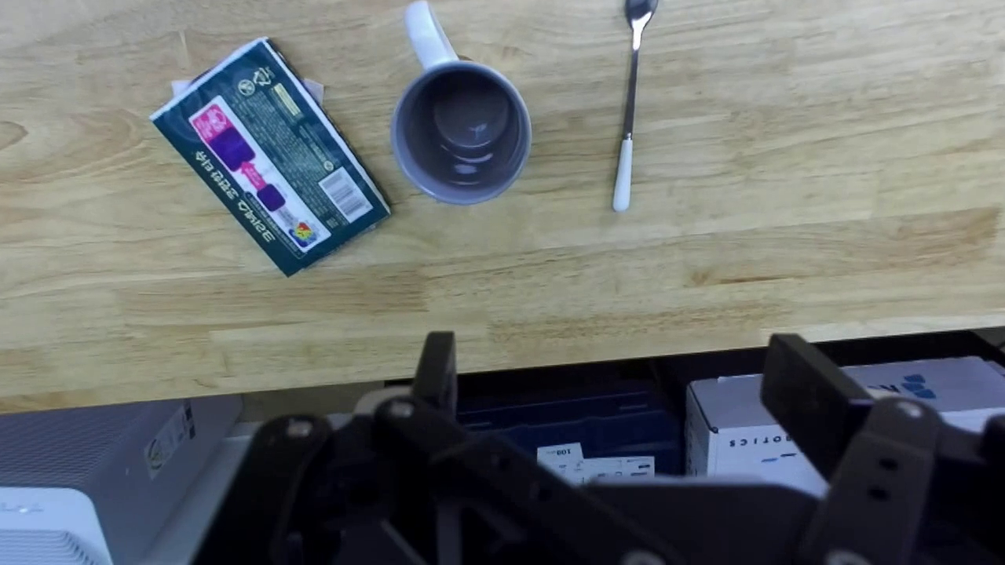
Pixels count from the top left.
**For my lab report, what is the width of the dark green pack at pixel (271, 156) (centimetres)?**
11.0 centimetres

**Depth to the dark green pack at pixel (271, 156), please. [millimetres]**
443 millimetres

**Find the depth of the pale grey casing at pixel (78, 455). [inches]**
38.0 inches

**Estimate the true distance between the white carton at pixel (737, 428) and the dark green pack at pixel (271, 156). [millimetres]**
645 millimetres

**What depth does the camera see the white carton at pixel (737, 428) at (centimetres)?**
75.7 centimetres

